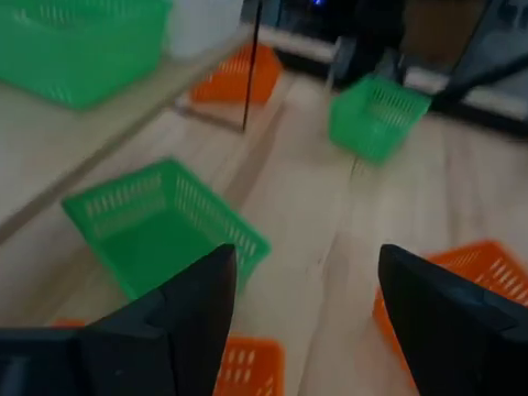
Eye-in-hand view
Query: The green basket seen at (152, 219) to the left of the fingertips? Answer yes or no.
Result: yes
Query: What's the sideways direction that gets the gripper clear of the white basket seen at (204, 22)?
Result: right
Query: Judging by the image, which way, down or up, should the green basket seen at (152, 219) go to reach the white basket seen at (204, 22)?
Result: up
